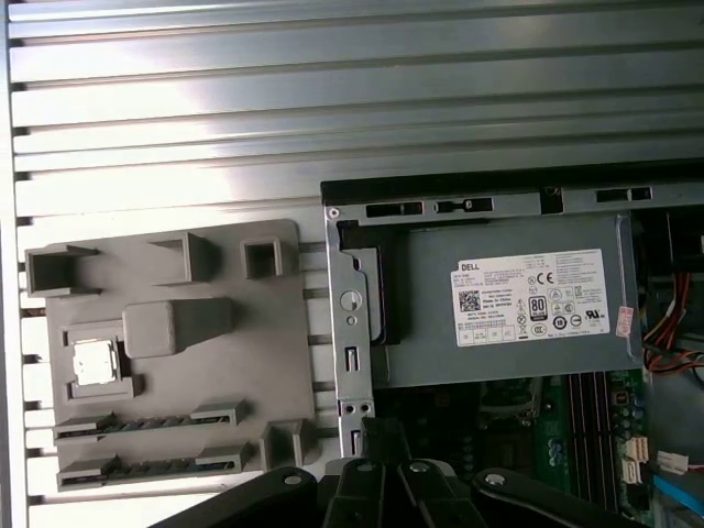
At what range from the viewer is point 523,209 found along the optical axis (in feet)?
0.684

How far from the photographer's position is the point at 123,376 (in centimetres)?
35.8

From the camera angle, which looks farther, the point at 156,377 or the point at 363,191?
the point at 156,377

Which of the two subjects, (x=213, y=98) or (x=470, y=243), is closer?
(x=470, y=243)

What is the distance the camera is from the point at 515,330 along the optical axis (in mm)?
216

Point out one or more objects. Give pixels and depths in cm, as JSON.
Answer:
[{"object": "grey holder plate", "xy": [221, 385], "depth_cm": 36.5}, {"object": "cpu", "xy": [94, 361], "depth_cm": 35.3}, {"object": "power supply", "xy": [506, 303], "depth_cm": 21.6}]

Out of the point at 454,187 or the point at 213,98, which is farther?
the point at 213,98

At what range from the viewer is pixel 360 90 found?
15.07 inches

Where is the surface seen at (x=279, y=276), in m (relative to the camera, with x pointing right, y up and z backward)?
(-0.061, -0.006, -0.370)

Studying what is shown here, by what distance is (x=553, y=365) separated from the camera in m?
0.216

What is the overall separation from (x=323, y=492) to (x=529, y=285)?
0.506 ft

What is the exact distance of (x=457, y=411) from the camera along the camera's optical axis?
1.134ft

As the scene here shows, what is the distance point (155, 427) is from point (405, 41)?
0.391m

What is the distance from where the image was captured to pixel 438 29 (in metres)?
0.385

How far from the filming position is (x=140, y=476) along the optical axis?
0.341 meters

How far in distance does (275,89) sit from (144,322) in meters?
0.246

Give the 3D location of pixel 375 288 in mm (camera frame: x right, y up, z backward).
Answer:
(11, -9, -203)

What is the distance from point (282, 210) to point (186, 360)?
0.151 meters
